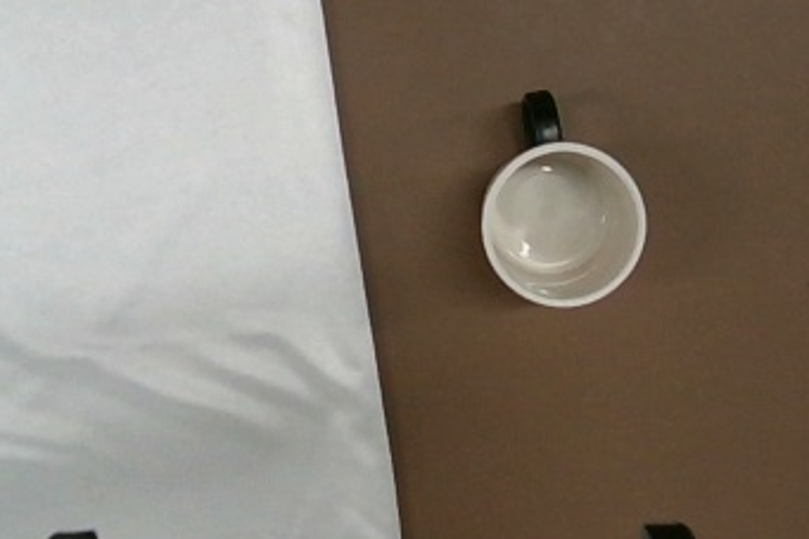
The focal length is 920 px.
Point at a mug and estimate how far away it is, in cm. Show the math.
Pixel: (563, 210)
Edge pixels: (505, 166), (621, 282)
Size in the image = sqrt((621 - 505)^2 + (282 - 166)^2) = 164 px
Real size: about 10.4 cm
Depth = focal length * real size / size in the image = 920 * 10.4 / 164 = 58.3 cm
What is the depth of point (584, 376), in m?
0.62
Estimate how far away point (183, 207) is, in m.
0.61
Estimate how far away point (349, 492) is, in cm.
62.9
